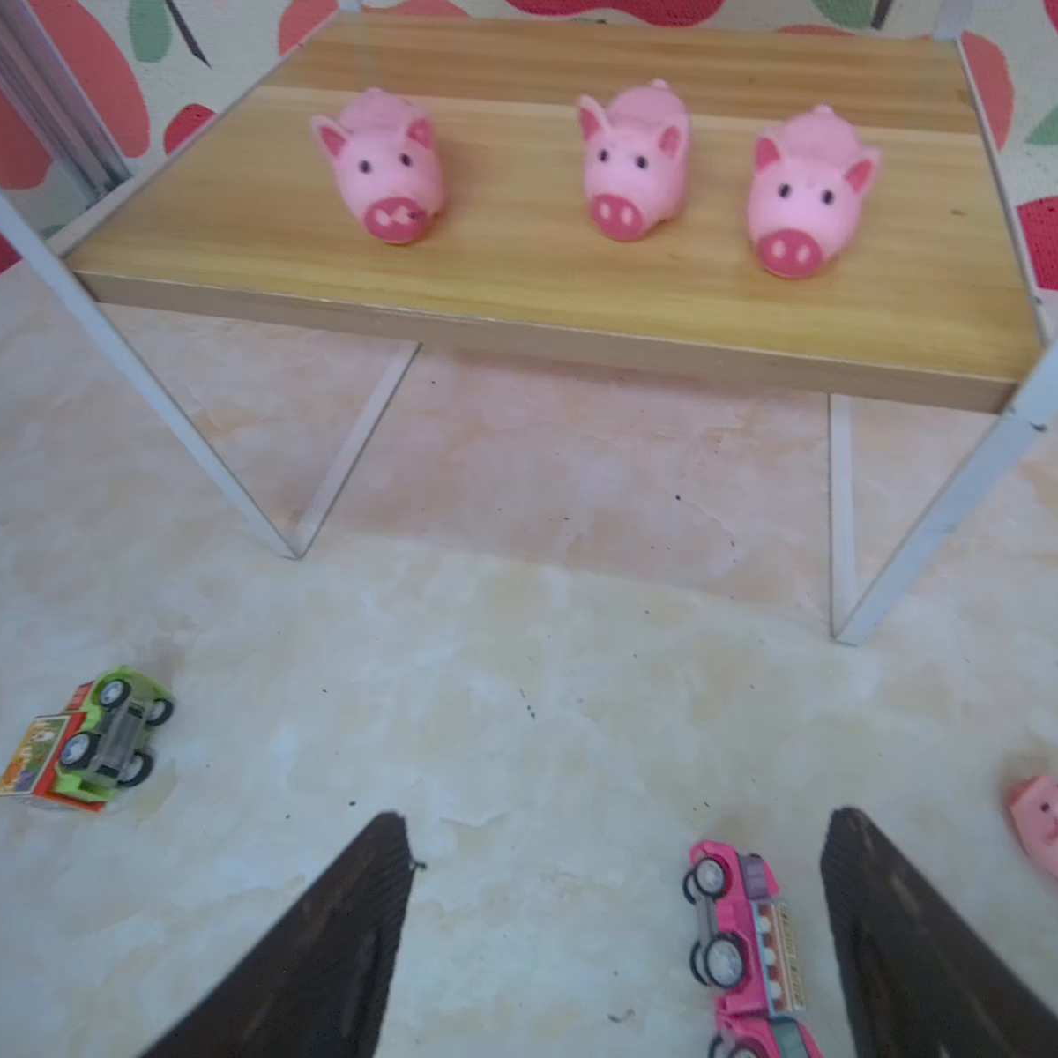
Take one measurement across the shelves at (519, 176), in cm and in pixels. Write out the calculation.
True span ≈ 29.3 cm
Edge pixels: (197, 140), (1007, 231)
Span in the image = √((1007 - 197)² + (231 - 140)²) = 815 px
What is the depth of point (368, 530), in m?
0.33
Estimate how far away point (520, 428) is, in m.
0.36
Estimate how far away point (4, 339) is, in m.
0.42
